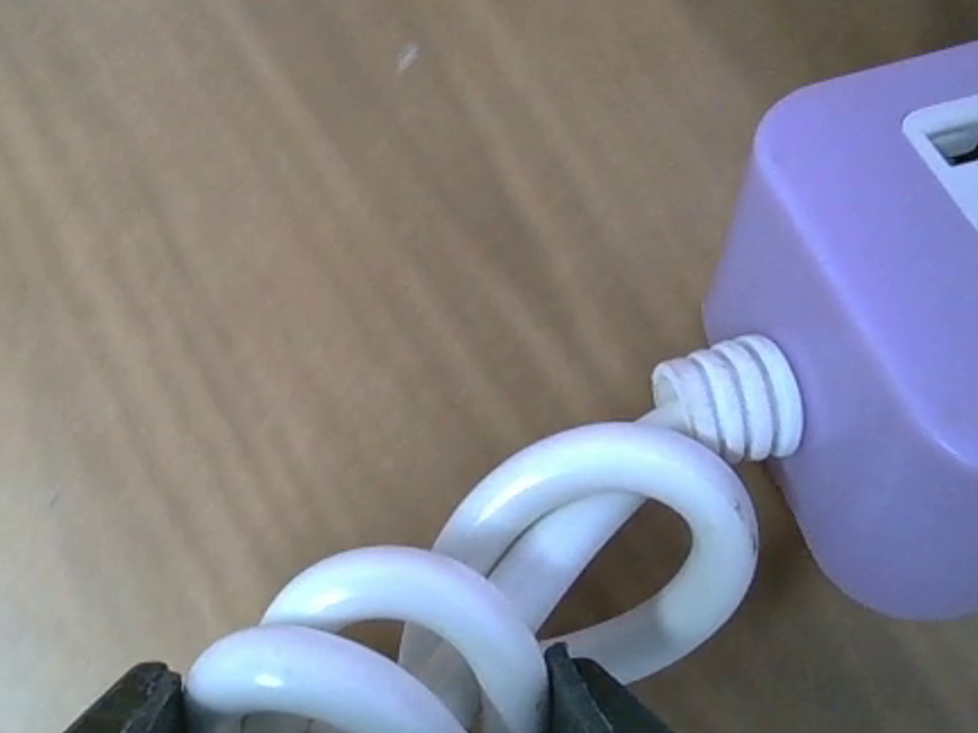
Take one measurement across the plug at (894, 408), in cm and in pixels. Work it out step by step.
Physical span ≈ 5.6 cm
Opposite edges: (894, 64), (894, 613)
Span in pixels = 613 − 64 = 549 px
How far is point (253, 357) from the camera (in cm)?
12.2
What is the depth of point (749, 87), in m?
0.12
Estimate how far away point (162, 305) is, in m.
0.12
